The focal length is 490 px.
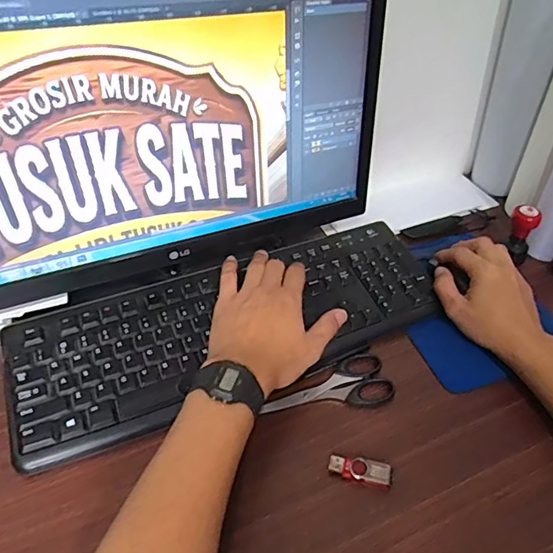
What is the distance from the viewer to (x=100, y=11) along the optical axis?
355 mm

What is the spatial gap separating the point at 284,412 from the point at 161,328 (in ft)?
0.489

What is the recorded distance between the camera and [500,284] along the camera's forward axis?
0.497 m

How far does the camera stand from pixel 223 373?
0.383 metres

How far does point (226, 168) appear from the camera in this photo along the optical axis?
0.471 m

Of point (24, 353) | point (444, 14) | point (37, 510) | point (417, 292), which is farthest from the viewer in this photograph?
point (444, 14)

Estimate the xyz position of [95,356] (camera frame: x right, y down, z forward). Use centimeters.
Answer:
(-16.8, 7.4, 48.5)

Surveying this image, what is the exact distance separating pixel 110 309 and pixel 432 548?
0.364 metres

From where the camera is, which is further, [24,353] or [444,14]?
[444,14]

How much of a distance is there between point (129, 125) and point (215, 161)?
0.267 feet

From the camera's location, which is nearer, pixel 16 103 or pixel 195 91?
pixel 16 103

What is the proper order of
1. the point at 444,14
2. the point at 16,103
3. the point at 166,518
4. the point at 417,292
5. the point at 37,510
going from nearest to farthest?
the point at 166,518 → the point at 16,103 → the point at 37,510 → the point at 417,292 → the point at 444,14

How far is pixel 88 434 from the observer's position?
0.443 m

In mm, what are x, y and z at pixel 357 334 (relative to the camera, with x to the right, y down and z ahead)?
(86, 61, 521)

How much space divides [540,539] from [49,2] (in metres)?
0.532

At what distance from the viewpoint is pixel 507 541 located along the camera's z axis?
0.377 meters

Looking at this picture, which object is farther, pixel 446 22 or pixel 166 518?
pixel 446 22

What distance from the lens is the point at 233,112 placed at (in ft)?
1.437

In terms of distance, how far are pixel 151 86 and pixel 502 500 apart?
0.440 metres

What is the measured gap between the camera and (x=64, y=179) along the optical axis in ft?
1.373

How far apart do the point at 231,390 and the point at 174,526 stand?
10.1cm

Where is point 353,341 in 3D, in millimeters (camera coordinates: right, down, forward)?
(81, 67, 515)

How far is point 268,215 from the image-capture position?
0.522 m
